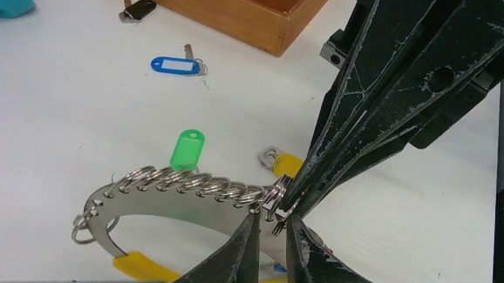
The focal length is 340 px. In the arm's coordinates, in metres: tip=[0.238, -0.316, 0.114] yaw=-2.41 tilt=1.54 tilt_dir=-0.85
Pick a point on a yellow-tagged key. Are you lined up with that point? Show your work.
Yellow-tagged key: at (288, 165)
Going straight down, the gripper lands at: (271, 220)
Error right in the image: about 0.026 m
Error up in the image: about 0.108 m
Image right, in the arm's axes = (cos(yaw), sin(yaw)) = (cos(-2.41), sin(-2.41)) = (-0.744, -0.668)
Image up, in the arm's axes = (-sin(yaw), cos(yaw)) = (0.668, -0.744)
Move = error right * image right + error up * image up = 0.026 * (-0.744, -0.668) + 0.108 * (0.668, -0.744) = (0.053, -0.098) m
New position = tip + move = (0.238, -0.316) + (0.053, -0.098) = (0.291, -0.414) m
Distance to move = sqrt(0.053^2 + (-0.098)^2) = 0.111 m
Lined up (within 0.02 m)? 0.111 >= 0.02, so no
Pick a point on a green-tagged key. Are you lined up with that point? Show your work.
Green-tagged key: at (186, 156)
Going straight down, the gripper lands at: (271, 220)
Error right in the image: about -0.058 m
Error up in the image: about 0.112 m
Image right, in the arm's axes = (cos(yaw), sin(yaw)) = (cos(-2.41), sin(-2.41)) = (-0.744, -0.668)
Image up, in the arm's axes = (-sin(yaw), cos(yaw)) = (0.668, -0.744)
Move = error right * image right + error up * image up = -0.058 * (-0.744, -0.668) + 0.112 * (0.668, -0.744) = (0.118, -0.045) m
New position = tip + move = (0.238, -0.316) + (0.118, -0.045) = (0.356, -0.361) m
Distance to move = sqrt(0.118^2 + (-0.045)^2) = 0.126 m
Lined up (within 0.02 m)? 0.126 >= 0.02, so no
